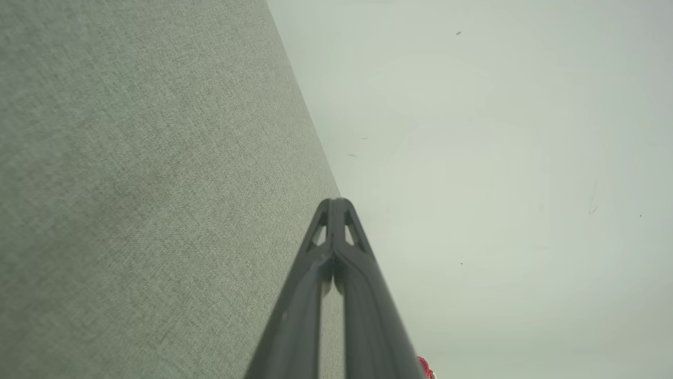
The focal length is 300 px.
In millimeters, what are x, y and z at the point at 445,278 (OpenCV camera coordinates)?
(288, 235, 794)

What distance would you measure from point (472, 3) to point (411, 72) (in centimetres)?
13.4

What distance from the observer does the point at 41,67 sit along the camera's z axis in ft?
0.30

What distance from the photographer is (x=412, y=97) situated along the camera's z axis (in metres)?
0.53

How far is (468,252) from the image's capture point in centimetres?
73.3

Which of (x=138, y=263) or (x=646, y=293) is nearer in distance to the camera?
(x=138, y=263)

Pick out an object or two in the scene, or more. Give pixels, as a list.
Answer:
- garment [429,374]

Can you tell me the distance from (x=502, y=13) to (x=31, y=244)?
1.911 feet

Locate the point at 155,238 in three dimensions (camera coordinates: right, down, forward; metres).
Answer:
(-0.081, 0.022, 0.127)

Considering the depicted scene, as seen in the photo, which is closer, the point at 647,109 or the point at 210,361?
the point at 210,361

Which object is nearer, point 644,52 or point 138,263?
point 138,263

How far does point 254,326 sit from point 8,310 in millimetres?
122

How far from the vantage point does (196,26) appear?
0.17 metres

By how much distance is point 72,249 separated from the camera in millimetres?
98

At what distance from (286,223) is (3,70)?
186mm

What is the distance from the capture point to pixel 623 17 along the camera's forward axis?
1.369 ft

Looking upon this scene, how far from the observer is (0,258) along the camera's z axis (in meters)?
0.08

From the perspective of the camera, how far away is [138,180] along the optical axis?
122 millimetres
